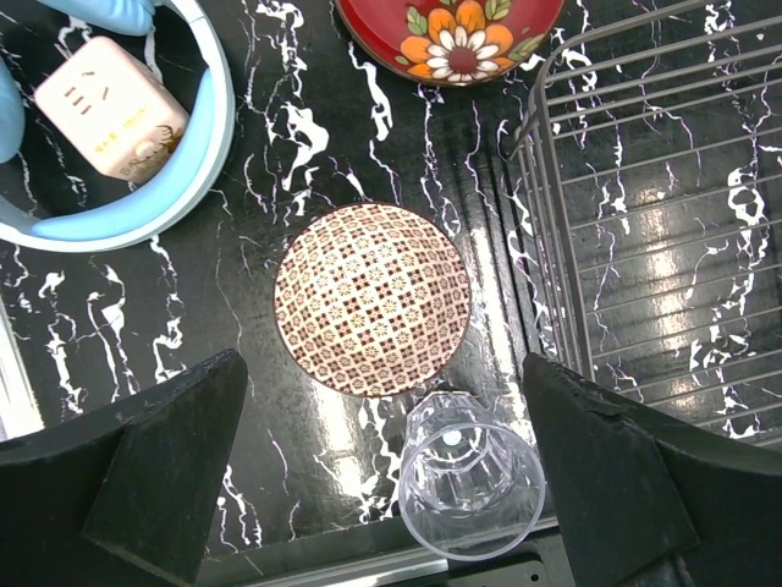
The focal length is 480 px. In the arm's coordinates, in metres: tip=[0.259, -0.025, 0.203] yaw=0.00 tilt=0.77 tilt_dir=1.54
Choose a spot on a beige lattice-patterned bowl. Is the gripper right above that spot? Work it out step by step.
Beige lattice-patterned bowl: pixel (373, 284)
Spot straight below the gripper: (381, 313)
Offset right in the image ≈ -0.005 m
Offset up in the image ≈ 0.016 m
Image right, in the arm's axes = (cos(yaw), sin(yaw)) = (cos(0.00), sin(0.00)) = (1.000, 0.000)
Image up, in the arm's axes = (-sin(yaw), cos(yaw)) = (0.000, 1.000)
Move = offset right × image right + offset up × image up = -0.005 × (1.000, 0.000) + 0.016 × (0.000, 1.000) = (-0.005, 0.016) m
Goal = tip + move = (0.259, -0.025) + (-0.005, 0.016) = (0.254, -0.009) m
Distance to move = √((-0.005)² + 0.016²) = 0.017 m
Lined up (within 0.02 m)? 0.017 < 0.02, so yes
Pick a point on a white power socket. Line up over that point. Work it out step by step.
White power socket: pixel (104, 100)
Spot straight below the gripper: (381, 313)
Offset right in the image ≈ -0.157 m
Offset up in the image ≈ 0.116 m
Image right, in the arm's axes = (cos(yaw), sin(yaw)) = (cos(0.00), sin(0.00)) = (1.000, 0.000)
Image up, in the arm's axes = (-sin(yaw), cos(yaw)) = (0.000, 1.000)
Move = offset right × image right + offset up × image up = -0.157 × (1.000, 0.000) + 0.116 × (0.000, 1.000) = (-0.157, 0.116) m
Goal = tip + move = (0.259, -0.025) + (-0.157, 0.116) = (0.102, 0.091) m
Distance to move = √((-0.157)² + 0.116²) = 0.195 m
Lined up before moving (within 0.02 m)? 0.195 ≥ 0.02, so no
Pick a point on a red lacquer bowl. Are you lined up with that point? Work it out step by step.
Red lacquer bowl: pixel (433, 42)
Spot straight below the gripper: (381, 313)
Offset right in the image ≈ 0.033 m
Offset up in the image ≈ 0.173 m
Image right, in the arm's axes = (cos(yaw), sin(yaw)) = (cos(0.00), sin(0.00)) = (1.000, 0.000)
Image up, in the arm's axes = (-sin(yaw), cos(yaw)) = (0.000, 1.000)
Move = offset right × image right + offset up × image up = 0.033 × (1.000, 0.000) + 0.173 × (0.000, 1.000) = (0.033, 0.173) m
Goal = tip + move = (0.259, -0.025) + (0.033, 0.173) = (0.292, 0.148) m
Distance to move = √(0.033² + 0.173²) = 0.176 m
Lined up (within 0.02 m)? 0.176 ≥ 0.02, so no
